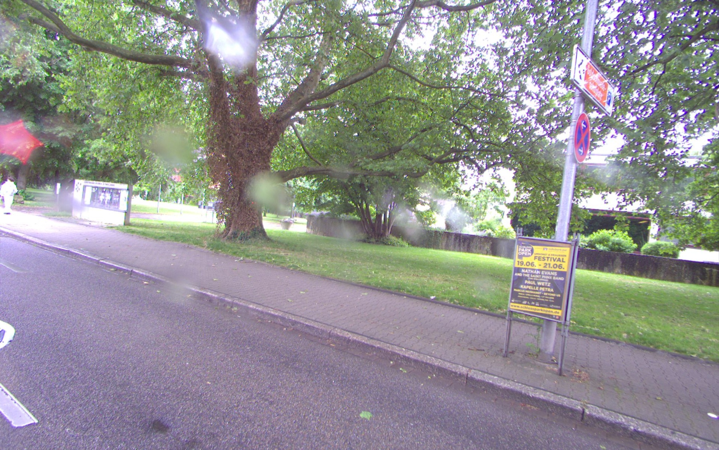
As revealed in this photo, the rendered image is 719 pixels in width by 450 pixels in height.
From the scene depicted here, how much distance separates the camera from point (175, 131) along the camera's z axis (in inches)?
832

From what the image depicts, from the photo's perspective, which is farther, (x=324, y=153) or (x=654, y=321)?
(x=324, y=153)

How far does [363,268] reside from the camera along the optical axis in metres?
10.5

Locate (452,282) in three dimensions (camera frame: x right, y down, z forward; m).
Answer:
(2.40, 1.20, 9.69)

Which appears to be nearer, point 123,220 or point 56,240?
point 56,240

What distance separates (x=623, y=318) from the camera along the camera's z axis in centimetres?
731

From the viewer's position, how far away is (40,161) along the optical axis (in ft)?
89.2

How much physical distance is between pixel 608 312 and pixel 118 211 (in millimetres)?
18305

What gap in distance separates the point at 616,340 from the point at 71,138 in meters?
33.3

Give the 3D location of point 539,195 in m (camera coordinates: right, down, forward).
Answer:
(8.52, -1.81, 17.70)

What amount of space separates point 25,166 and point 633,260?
136 feet

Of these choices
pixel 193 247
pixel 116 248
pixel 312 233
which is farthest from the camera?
pixel 312 233

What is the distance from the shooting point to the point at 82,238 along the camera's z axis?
11.9 metres

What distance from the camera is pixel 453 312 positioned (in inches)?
272

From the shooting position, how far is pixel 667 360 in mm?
5415

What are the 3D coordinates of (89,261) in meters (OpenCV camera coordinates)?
(-6.59, 0.62, 8.98)

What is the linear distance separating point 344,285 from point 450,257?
1187cm

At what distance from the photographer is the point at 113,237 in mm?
13052

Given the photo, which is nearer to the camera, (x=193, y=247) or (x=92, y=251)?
(x=92, y=251)

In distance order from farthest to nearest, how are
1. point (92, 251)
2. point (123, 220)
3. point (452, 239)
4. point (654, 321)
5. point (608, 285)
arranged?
1. point (452, 239)
2. point (123, 220)
3. point (608, 285)
4. point (92, 251)
5. point (654, 321)

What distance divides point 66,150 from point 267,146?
76.0 feet

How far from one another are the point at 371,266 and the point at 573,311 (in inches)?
285

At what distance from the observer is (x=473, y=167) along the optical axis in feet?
54.6
